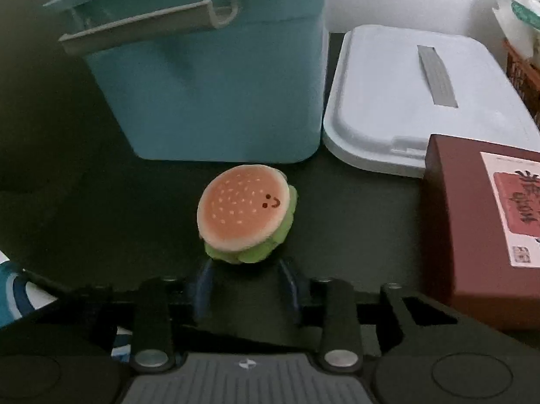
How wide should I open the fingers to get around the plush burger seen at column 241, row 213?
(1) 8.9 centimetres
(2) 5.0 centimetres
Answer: (2) 5.0 centimetres
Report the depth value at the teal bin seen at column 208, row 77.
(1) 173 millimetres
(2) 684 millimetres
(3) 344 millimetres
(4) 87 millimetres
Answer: (1) 173 millimetres
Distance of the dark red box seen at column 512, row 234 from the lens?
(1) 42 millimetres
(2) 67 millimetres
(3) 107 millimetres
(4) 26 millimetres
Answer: (3) 107 millimetres
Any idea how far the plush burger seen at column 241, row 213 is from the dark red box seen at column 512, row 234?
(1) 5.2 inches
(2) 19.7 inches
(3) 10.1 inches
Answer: (1) 5.2 inches
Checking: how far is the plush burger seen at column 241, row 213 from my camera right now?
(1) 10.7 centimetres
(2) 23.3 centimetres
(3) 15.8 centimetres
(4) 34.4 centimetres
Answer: (3) 15.8 centimetres
